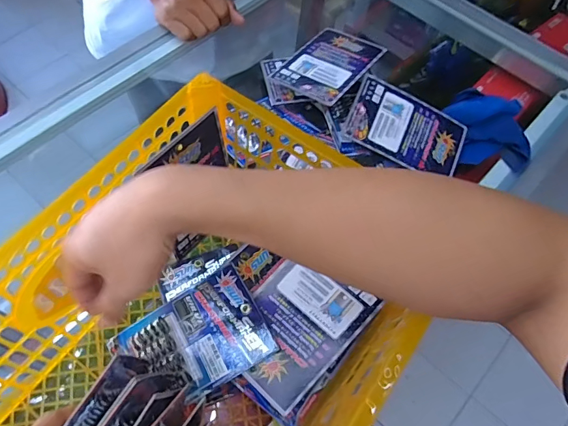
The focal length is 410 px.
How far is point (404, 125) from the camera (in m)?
0.551
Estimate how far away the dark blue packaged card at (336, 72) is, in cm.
58.6
